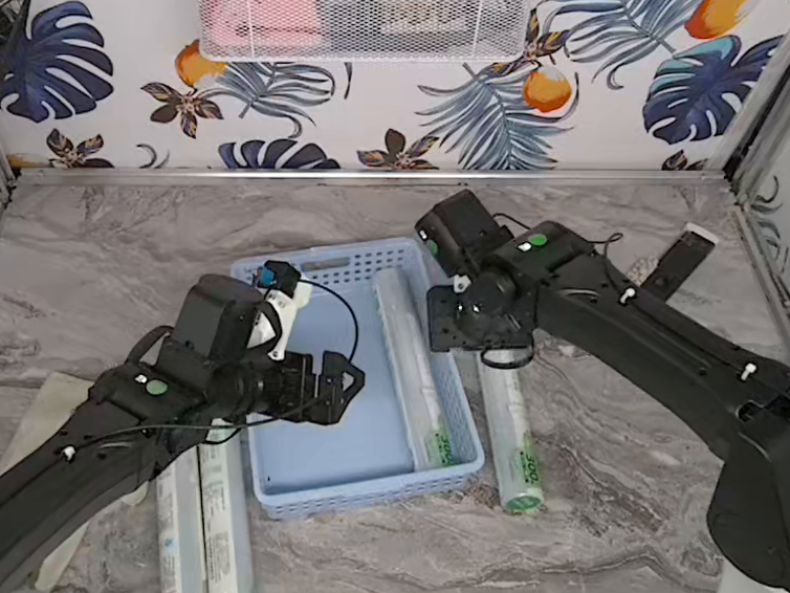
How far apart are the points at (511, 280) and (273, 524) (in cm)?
43.9
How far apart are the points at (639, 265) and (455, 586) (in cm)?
53.2
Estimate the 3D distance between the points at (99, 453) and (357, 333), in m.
0.230
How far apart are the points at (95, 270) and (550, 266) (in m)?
0.722
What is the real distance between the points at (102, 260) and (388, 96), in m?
0.485
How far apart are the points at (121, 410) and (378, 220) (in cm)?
67.7
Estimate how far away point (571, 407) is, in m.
0.990
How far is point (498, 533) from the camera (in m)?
0.887
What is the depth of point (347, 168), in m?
1.286
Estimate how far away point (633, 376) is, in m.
0.573
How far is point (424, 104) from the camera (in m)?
1.183
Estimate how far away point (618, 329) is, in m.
0.567
